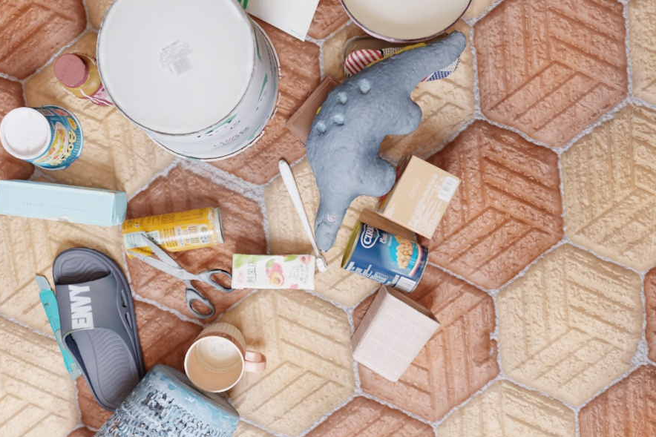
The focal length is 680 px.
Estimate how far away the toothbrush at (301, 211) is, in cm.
102.4
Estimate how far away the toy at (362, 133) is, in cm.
94.2
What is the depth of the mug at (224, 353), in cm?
101.0
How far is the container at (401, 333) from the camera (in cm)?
101.1
